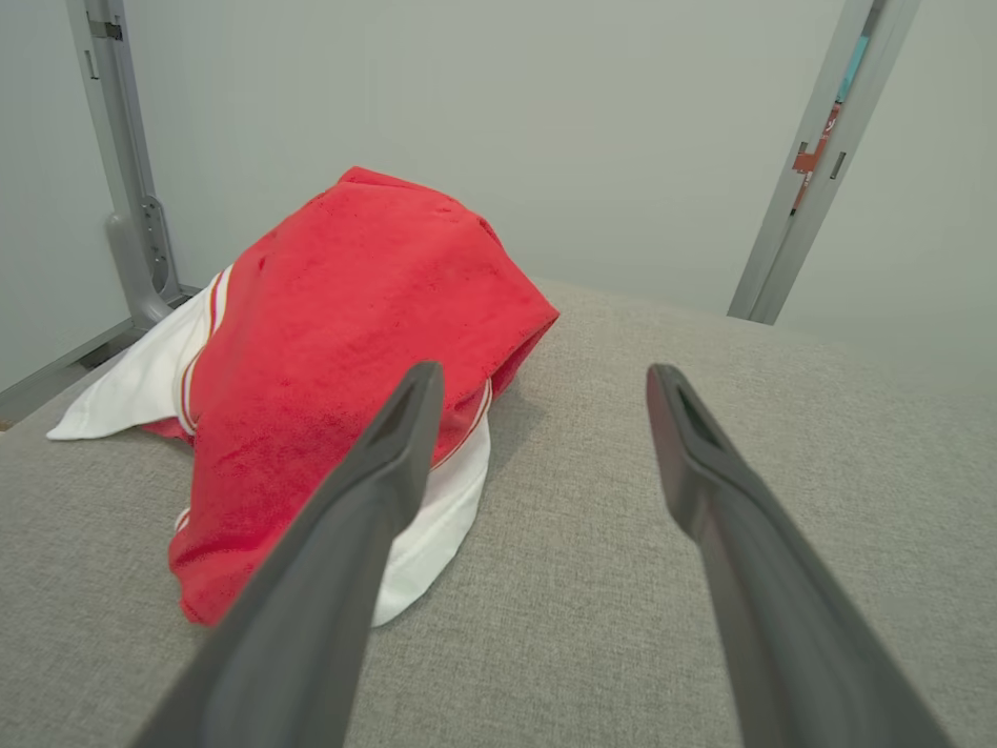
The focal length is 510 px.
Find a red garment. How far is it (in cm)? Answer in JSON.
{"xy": [380, 286], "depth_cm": 22.2}
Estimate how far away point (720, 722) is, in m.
0.180
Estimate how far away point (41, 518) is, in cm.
21.0
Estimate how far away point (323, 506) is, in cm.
7.1
